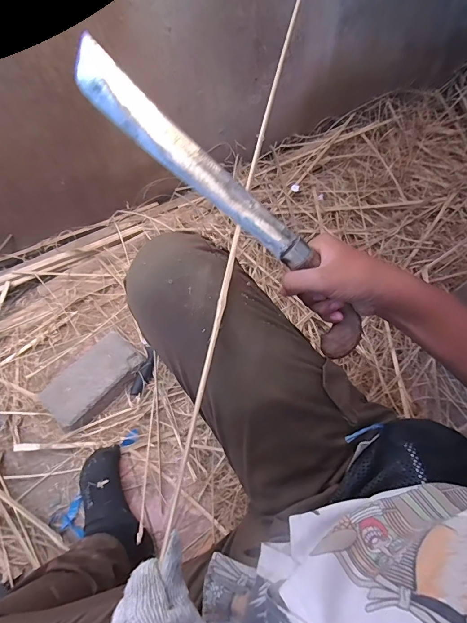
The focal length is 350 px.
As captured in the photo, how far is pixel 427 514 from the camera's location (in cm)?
28.0

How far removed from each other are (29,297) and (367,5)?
0.99 metres

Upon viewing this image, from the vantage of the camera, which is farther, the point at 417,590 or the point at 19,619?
the point at 19,619

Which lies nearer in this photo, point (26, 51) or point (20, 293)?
point (26, 51)

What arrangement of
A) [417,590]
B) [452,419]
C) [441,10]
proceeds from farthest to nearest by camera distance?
1. [441,10]
2. [452,419]
3. [417,590]

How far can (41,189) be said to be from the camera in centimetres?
78.5

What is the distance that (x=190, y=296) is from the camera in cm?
33.5

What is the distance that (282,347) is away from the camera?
1.153 ft

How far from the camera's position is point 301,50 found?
74.0 centimetres

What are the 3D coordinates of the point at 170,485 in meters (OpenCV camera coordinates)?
(-0.125, 0.348, 0.707)

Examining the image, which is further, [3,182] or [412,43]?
[412,43]

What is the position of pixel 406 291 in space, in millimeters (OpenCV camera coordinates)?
(170, -20, 349)

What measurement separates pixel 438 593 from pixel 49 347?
2.734 ft

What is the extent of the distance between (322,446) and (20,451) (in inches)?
26.59

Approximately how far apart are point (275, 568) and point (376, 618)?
0.11m

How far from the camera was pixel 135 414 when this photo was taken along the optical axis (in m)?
0.74

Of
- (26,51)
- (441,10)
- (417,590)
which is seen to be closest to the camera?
(417,590)

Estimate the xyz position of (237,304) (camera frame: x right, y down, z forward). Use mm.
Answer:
(4, -7, 340)

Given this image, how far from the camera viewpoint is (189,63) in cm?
68.9

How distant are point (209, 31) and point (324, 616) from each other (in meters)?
0.85

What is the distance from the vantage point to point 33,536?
667mm

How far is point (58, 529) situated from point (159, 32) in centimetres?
92.9

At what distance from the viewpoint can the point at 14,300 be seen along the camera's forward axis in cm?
86.7
